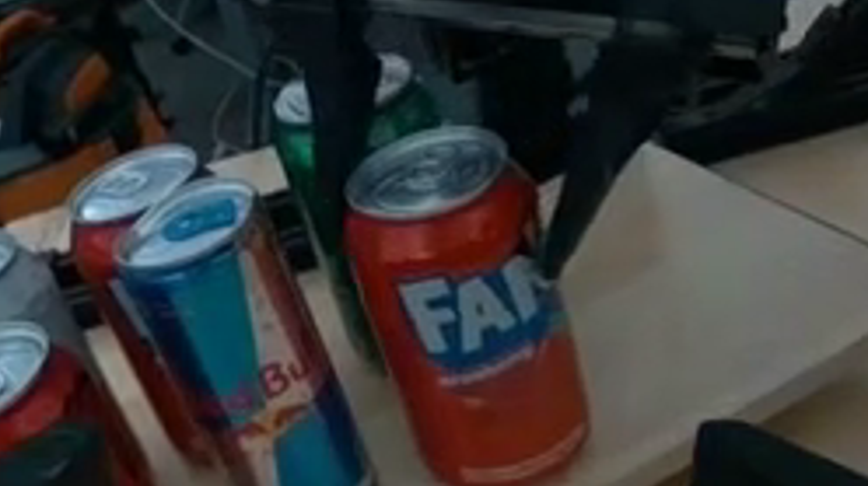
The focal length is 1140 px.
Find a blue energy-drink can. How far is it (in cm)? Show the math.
Pixel: (250, 372)
Edges: (187, 400), (321, 340)
Size in the image = sqrt((321 - 187)^2 + (400 - 340)^2) = 147 px
Physical size: about 4.9 cm
Distance from the camera = focal length * physical size / size in the image = 1140 * 4.9 / 147 = 38.0 cm
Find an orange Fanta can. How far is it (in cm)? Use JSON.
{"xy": [467, 305], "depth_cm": 36.2}
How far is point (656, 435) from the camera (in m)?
0.413
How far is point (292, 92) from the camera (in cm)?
45.0
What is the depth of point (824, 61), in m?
0.607
